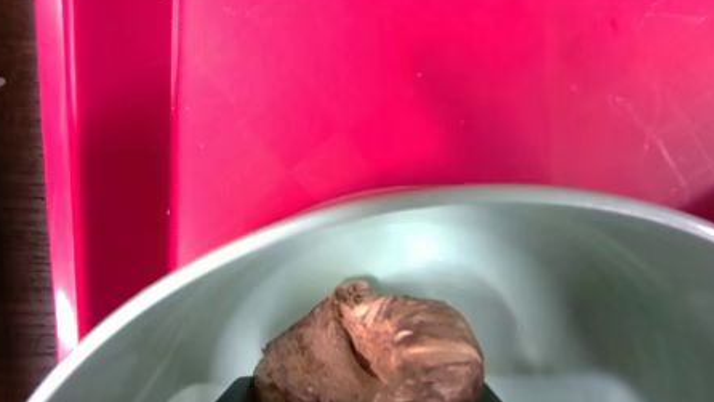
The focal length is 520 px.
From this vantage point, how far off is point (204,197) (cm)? 9.6 centimetres.
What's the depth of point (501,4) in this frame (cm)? 9.0 centimetres.
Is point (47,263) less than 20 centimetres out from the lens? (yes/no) Yes.
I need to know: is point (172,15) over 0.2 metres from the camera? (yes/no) No.
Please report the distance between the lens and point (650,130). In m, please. 0.096 metres.
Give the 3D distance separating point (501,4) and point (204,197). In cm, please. 6.3 centimetres.
